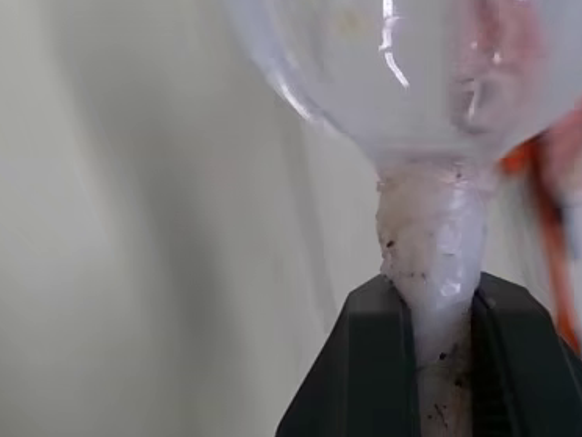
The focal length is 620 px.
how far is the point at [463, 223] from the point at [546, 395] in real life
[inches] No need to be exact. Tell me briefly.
Best guess: 1 inch.
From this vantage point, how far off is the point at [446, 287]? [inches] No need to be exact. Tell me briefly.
Somewhere near 3 inches.
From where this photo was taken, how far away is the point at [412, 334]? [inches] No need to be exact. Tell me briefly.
Around 3 inches.
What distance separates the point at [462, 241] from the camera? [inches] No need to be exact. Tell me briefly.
The depth is 3 inches.
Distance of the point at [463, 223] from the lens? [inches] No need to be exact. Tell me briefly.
Around 3 inches.
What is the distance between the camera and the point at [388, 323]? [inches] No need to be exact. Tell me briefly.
About 3 inches.
